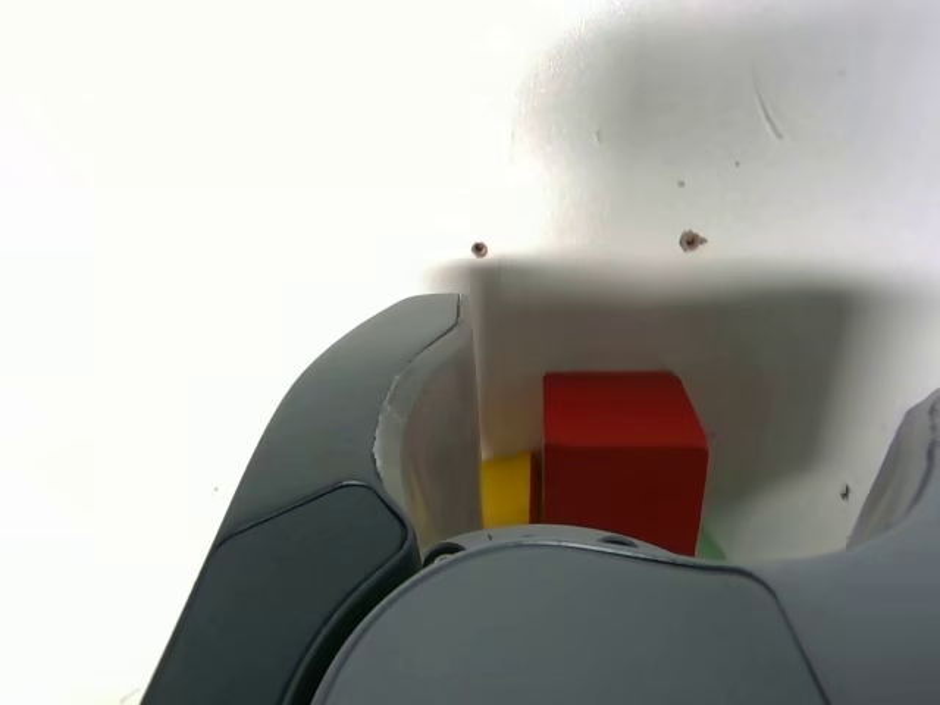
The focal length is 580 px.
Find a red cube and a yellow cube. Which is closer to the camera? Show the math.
Red cube: pixel (622, 454), depth ≈ 13.6 cm
Yellow cube: pixel (505, 486), depth ≈ 18.3 cm
Compare the depths: 13.6 < 18.3
Answer: red cube
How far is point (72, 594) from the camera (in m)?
0.252
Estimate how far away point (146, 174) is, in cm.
16.7
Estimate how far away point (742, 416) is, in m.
0.177
